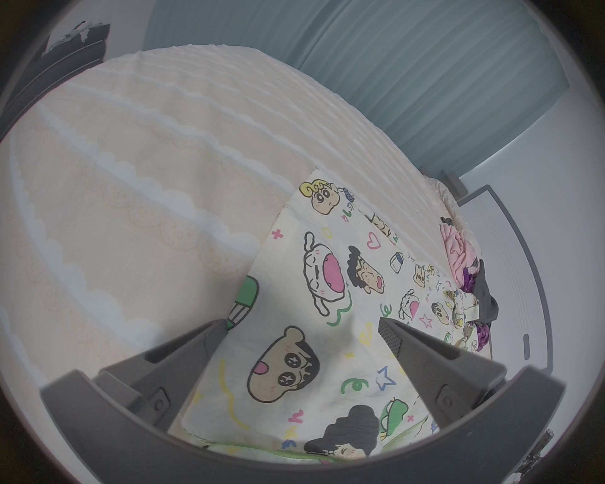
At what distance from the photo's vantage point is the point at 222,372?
0.213 feet

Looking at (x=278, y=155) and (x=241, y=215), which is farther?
(x=278, y=155)

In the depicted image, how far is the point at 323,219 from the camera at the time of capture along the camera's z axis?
0.153 metres

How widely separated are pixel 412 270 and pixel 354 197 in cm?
13.8

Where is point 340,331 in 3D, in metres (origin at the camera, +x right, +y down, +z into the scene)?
(0.028, 0.065, 0.108)

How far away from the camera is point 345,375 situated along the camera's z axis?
92 millimetres

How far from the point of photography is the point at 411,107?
863mm

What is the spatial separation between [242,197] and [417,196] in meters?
0.588

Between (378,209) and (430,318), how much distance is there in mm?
187

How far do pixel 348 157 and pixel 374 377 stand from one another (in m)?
0.322

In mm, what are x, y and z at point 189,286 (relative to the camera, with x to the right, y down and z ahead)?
(-63, 25, 79)

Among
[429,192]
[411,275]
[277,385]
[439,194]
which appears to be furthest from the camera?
[439,194]

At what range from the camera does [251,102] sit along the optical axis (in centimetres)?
20.4

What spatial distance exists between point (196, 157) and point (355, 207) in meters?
0.175

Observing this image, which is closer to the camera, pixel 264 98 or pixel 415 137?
pixel 264 98

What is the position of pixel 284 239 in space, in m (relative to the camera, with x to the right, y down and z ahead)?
(-0.013, -0.002, 0.122)

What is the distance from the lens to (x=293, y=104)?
28.2 cm

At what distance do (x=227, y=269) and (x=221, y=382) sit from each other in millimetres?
64

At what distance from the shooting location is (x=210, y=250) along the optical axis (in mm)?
93

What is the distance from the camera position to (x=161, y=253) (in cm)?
7.7

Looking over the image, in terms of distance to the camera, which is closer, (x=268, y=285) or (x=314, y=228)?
(x=268, y=285)

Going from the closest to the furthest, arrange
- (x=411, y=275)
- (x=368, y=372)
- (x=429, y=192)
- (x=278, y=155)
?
1. (x=368, y=372)
2. (x=278, y=155)
3. (x=411, y=275)
4. (x=429, y=192)

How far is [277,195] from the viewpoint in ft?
0.464
